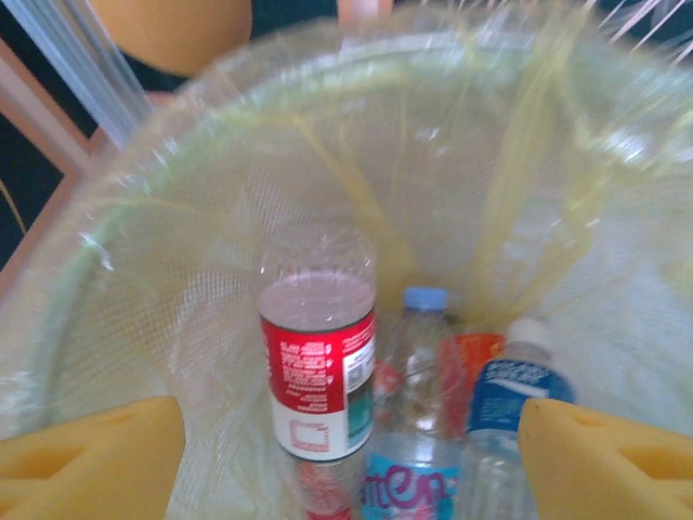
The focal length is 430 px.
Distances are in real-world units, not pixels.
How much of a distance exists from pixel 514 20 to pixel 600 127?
0.183 feet

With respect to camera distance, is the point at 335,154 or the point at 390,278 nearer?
the point at 335,154

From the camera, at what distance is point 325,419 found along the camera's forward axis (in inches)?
9.15

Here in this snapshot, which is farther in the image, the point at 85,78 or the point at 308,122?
the point at 85,78

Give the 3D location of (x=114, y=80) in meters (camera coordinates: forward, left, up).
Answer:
(0.403, 0.219, 0.173)

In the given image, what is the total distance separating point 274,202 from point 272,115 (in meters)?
0.04

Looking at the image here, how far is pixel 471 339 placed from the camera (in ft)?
1.09

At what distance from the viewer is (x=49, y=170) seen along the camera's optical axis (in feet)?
1.25

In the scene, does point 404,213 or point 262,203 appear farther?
point 404,213

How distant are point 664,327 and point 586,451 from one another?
18.2cm

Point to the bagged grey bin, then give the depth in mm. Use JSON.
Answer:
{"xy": [162, 217], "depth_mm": 161}

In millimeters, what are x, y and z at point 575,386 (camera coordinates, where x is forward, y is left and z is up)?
(292, -159, -85)

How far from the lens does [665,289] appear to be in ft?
0.66

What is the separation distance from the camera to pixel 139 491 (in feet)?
0.25

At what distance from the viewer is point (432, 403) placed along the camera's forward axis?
0.29m

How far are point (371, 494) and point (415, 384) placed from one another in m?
0.08

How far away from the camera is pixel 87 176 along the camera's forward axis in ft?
1.38

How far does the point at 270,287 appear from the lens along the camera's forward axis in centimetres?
22.1
